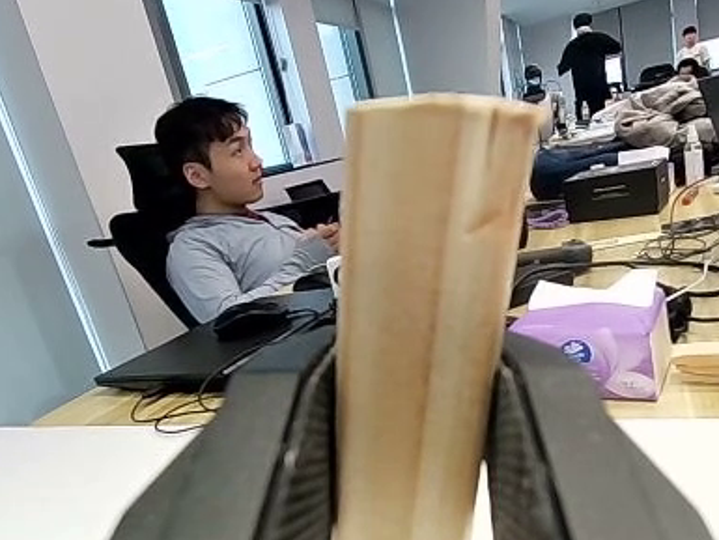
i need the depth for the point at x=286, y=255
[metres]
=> Close to 1.223 m.
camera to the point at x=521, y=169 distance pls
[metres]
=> It's about 0.075 m away.
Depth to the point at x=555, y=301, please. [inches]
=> I'd say 18.2 in.
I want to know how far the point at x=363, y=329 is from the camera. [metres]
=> That's 0.080 m.
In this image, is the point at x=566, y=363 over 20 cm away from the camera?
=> no
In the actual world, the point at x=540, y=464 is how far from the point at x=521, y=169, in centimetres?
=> About 3.8 cm.
